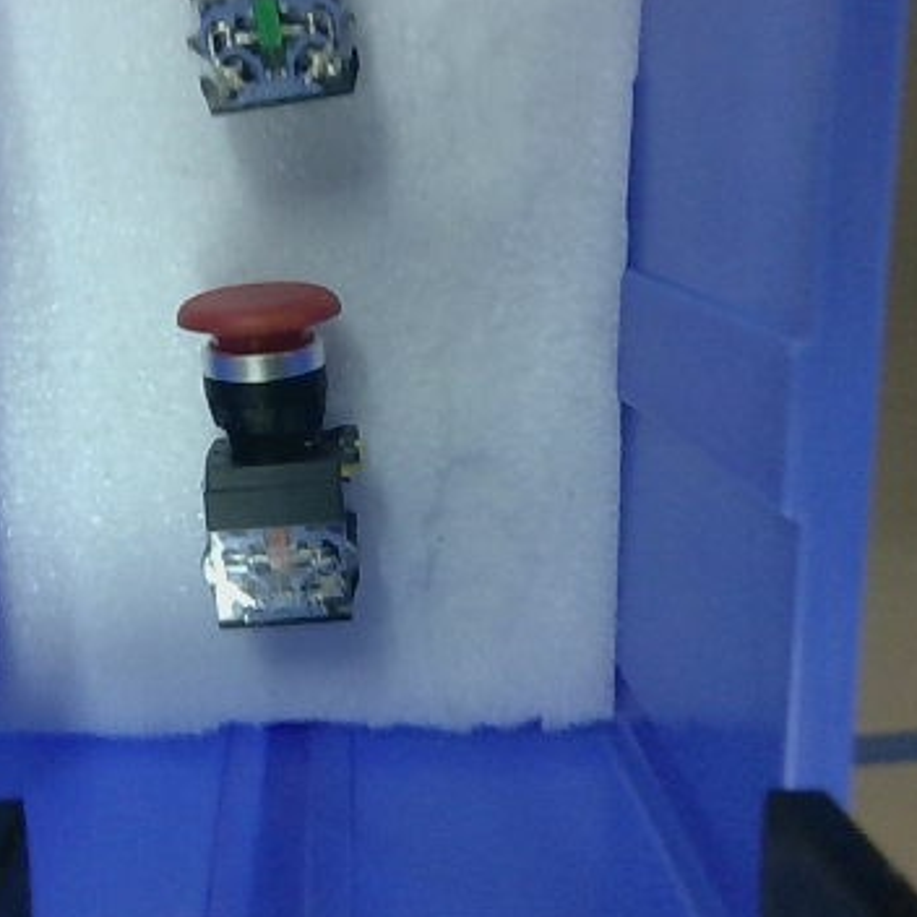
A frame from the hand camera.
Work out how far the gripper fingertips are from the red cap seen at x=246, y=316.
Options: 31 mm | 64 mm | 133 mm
133 mm
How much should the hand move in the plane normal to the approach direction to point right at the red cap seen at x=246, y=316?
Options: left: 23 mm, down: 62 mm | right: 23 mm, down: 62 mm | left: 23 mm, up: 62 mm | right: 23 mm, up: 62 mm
left: 23 mm, up: 62 mm
